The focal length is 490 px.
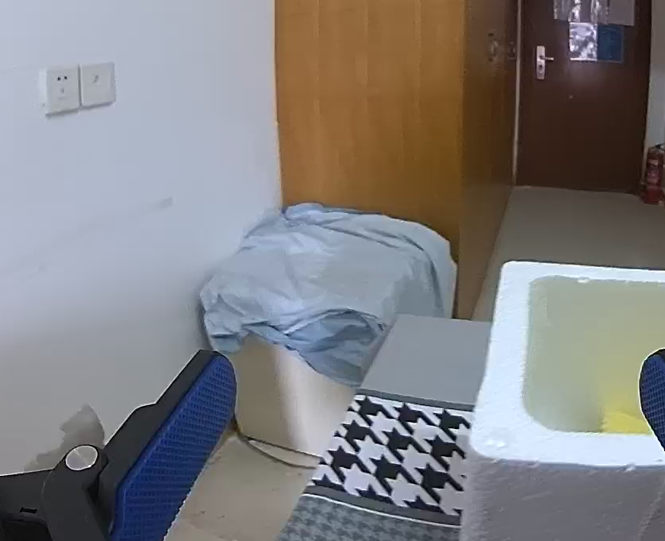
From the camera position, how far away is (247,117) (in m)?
1.348

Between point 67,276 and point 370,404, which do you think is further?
point 67,276

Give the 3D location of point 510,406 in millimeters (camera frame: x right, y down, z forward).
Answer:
(67, 54, 176)

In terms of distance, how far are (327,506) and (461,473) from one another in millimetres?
103

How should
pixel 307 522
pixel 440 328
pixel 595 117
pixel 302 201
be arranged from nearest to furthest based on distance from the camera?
pixel 307 522
pixel 440 328
pixel 302 201
pixel 595 117

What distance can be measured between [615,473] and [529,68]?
3.786 meters

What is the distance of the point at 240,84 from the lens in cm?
128.7

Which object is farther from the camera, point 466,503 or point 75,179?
point 75,179

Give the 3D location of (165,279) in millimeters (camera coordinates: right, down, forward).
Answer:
(-407, 29, 1140)

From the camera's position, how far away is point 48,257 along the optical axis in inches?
32.23

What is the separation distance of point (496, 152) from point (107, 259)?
1919 mm

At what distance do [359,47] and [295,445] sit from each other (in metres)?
1.138

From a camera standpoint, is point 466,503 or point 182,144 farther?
point 182,144

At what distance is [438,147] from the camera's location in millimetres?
1333

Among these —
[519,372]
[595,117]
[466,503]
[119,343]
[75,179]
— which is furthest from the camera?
[595,117]

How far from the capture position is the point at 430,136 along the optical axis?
4.358 feet

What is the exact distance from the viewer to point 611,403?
0.288 meters

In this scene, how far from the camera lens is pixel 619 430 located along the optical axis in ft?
0.924

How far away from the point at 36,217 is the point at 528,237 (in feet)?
8.313

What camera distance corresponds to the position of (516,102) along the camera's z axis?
3429 mm

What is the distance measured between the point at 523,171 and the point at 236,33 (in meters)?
3.003

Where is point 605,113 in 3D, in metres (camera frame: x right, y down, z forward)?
(2.057, -1.180, 3.153)

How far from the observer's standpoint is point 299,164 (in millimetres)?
1541
